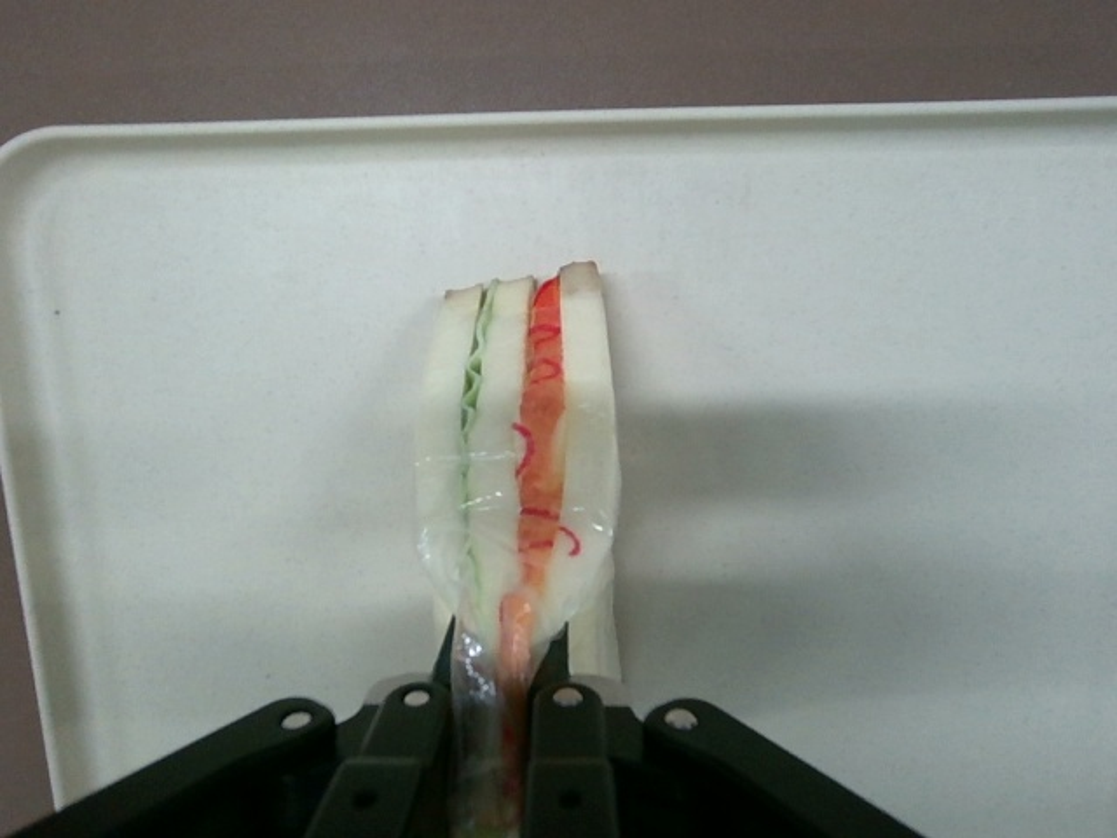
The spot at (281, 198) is 0 inches above the table.
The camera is 8 inches above the table.
